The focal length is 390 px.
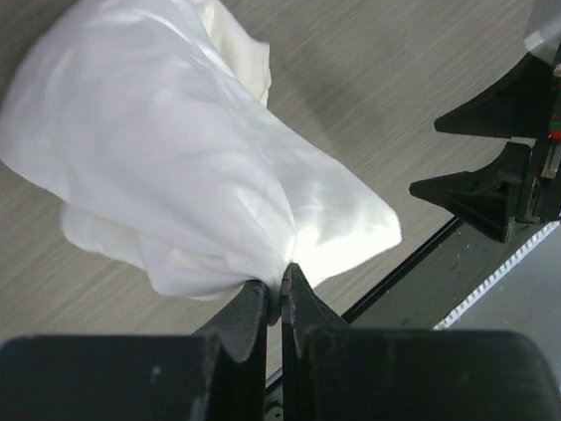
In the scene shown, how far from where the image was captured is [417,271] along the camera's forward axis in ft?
1.634

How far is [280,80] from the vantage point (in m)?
0.366

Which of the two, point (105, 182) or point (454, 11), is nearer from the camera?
point (105, 182)

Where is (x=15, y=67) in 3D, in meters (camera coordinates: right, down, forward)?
(-0.199, -0.107, 0.294)

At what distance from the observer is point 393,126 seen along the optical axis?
0.424 meters

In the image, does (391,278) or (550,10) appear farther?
(391,278)

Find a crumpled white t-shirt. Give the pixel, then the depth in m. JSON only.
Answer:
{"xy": [166, 142], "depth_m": 0.170}

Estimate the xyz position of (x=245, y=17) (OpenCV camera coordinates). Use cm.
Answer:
(-3.1, -16.8, 33.9)

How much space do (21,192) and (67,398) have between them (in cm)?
35.0

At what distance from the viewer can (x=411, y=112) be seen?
42.6 cm

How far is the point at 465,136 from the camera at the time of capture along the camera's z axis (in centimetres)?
46.2

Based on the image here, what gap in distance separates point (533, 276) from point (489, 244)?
0.410 ft

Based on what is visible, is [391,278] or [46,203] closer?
[46,203]

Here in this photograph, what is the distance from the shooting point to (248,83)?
33.1 cm

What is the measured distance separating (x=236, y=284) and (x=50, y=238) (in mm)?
265

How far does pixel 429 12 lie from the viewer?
399 millimetres

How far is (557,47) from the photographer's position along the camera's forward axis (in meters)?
0.162

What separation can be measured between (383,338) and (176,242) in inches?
5.31
